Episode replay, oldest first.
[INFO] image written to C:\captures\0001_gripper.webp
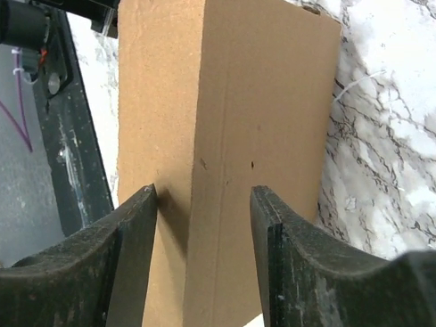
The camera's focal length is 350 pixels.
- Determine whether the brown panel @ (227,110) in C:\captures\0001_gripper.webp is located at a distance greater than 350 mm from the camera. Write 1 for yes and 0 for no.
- 0
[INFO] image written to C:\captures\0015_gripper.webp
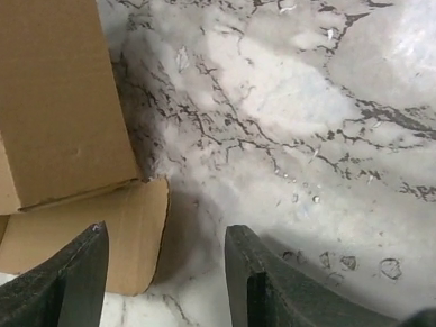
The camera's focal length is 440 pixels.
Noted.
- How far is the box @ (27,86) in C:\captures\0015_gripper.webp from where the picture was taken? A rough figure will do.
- 159 mm
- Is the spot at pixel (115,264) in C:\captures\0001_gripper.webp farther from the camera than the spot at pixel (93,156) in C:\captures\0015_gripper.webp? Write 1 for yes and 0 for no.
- 0
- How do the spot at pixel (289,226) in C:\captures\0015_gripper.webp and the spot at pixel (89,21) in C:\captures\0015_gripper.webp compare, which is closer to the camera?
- the spot at pixel (289,226) in C:\captures\0015_gripper.webp
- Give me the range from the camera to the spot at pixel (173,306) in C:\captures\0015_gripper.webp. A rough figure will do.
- 178 mm
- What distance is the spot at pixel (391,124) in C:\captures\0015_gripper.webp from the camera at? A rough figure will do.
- 124 mm
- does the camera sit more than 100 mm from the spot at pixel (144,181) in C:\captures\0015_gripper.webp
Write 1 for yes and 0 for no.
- 1
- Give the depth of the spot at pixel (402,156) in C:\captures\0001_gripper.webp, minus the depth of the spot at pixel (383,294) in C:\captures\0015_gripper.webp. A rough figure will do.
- 107 mm
